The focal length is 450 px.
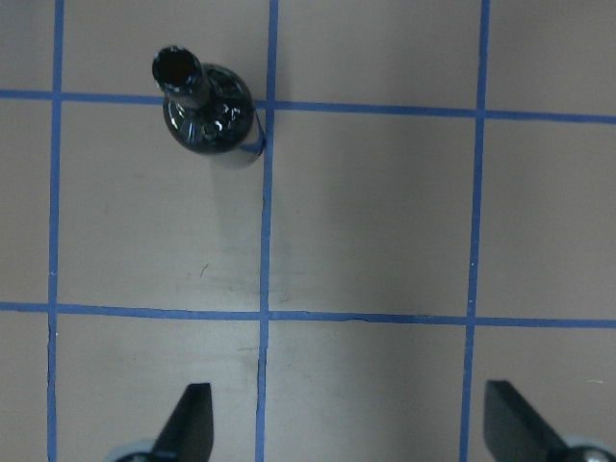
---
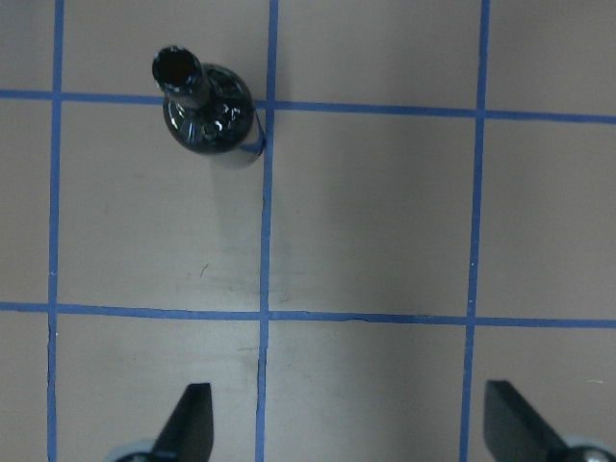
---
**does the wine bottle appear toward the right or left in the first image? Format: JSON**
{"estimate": "left"}

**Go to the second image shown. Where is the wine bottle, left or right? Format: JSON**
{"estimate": "left"}

